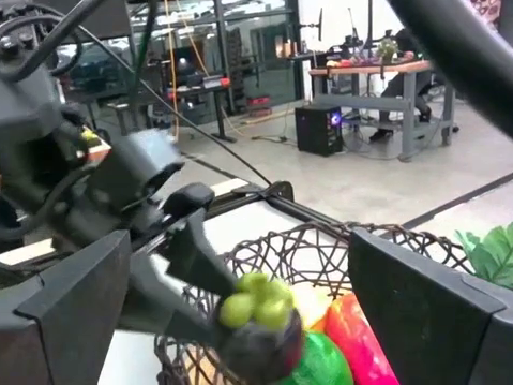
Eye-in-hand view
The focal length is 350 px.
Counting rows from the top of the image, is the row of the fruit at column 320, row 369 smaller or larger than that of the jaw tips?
larger
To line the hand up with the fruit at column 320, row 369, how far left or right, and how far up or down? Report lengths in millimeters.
right: 73 mm and down: 170 mm
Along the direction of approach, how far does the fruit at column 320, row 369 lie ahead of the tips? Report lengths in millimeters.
around 106 mm
